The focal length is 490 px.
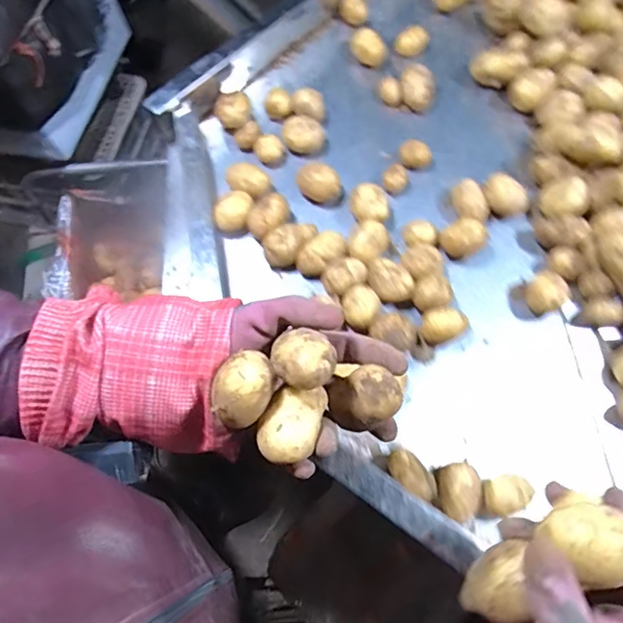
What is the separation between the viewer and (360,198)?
536mm

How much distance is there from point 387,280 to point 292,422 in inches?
9.21

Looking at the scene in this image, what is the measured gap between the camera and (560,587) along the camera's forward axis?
241 millimetres

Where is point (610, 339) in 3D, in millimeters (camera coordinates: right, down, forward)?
(307, 28, 503)

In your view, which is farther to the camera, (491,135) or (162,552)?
(491,135)

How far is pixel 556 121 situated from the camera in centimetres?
55.9

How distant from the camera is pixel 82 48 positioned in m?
1.022

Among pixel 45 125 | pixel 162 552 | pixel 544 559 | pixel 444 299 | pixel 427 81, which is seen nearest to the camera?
pixel 544 559

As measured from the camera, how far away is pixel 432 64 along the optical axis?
628 mm

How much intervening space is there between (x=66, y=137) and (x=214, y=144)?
2.049 feet

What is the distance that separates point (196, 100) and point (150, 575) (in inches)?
20.90

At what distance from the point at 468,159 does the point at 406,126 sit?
8.7 cm

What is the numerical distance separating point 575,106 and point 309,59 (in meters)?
0.336

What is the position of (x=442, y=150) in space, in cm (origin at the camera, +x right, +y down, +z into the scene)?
(15.9, -19.5, 59.4)

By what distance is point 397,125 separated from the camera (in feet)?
2.003

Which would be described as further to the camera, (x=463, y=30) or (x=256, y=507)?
(x=256, y=507)

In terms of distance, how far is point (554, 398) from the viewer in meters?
0.497

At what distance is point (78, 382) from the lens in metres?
0.323

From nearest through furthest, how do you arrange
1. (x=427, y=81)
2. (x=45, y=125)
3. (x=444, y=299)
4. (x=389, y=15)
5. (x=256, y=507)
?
(x=444, y=299) → (x=427, y=81) → (x=389, y=15) → (x=45, y=125) → (x=256, y=507)

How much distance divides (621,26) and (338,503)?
2.246ft

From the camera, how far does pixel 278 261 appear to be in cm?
52.1

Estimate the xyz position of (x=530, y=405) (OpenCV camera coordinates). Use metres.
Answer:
(0.228, 0.098, 0.508)

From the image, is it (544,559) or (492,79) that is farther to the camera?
(492,79)
